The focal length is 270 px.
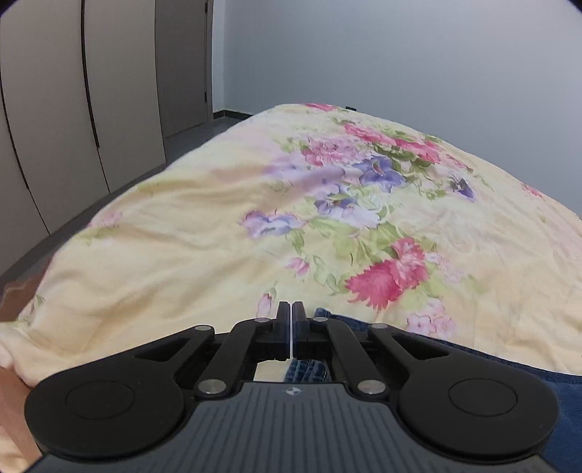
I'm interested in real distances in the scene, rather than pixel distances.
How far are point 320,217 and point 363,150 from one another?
25.0 centimetres

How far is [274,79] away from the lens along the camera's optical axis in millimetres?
1962

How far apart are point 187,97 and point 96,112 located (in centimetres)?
121.1

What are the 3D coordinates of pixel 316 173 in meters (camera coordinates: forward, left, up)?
(0.404, -0.038, 0.106)

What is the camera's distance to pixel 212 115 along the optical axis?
7.715 feet

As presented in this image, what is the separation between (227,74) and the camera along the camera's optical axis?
84.52 inches

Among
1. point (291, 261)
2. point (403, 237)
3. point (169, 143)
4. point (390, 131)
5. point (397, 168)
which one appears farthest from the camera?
point (169, 143)

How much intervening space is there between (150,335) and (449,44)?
193.6 centimetres

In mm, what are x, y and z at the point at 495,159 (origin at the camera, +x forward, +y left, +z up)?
(1350, -1335, 549)

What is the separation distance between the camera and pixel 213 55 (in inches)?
77.00

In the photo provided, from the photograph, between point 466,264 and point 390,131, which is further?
point 390,131

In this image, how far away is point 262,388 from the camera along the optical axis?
61mm

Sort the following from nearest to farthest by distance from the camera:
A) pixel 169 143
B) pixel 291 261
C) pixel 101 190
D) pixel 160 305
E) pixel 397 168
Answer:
pixel 160 305, pixel 291 261, pixel 397 168, pixel 101 190, pixel 169 143

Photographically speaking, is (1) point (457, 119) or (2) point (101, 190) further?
(1) point (457, 119)

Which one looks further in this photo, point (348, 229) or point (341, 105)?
point (341, 105)

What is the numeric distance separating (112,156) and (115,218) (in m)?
1.229

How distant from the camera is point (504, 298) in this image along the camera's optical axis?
25.7 centimetres

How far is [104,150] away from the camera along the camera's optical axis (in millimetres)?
1076

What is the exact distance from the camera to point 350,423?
0.048m

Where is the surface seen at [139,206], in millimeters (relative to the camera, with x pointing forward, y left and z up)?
(274, 174, 42)

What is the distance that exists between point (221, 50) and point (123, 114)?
1.467 meters

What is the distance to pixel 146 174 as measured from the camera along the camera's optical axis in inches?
55.53

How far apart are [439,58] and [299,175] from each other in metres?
1.624
